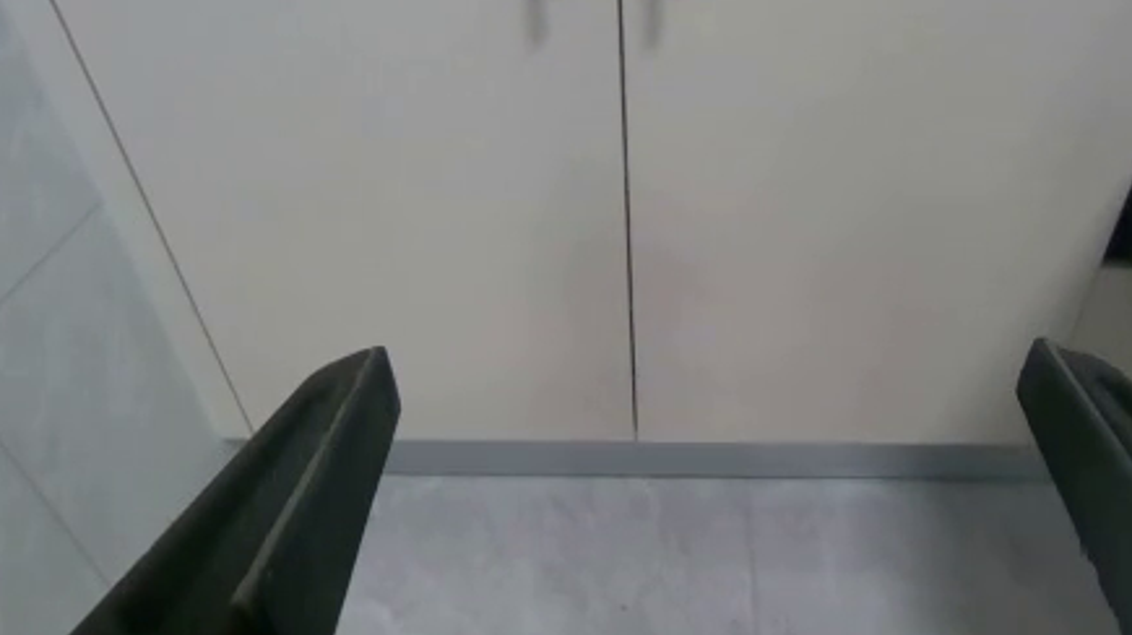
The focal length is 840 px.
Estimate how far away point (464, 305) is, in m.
0.791
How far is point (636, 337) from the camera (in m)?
0.822
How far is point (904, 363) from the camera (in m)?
0.844
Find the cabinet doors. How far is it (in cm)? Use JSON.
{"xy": [599, 141], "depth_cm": 67.6}
